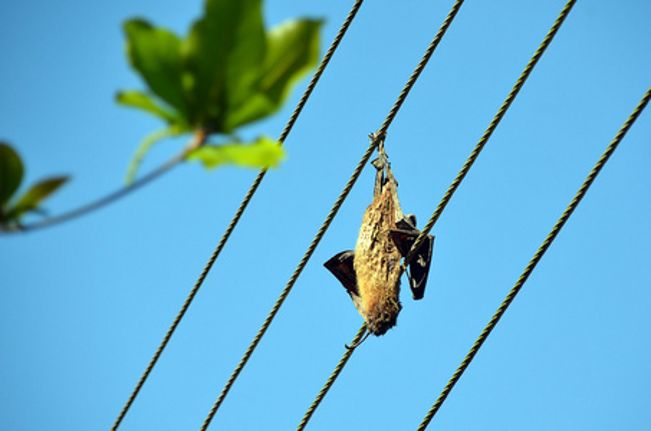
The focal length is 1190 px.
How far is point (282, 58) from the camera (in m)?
0.953
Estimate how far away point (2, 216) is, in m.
0.960
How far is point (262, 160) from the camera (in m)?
0.952
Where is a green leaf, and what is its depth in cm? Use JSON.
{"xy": [279, 69], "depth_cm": 95.2}
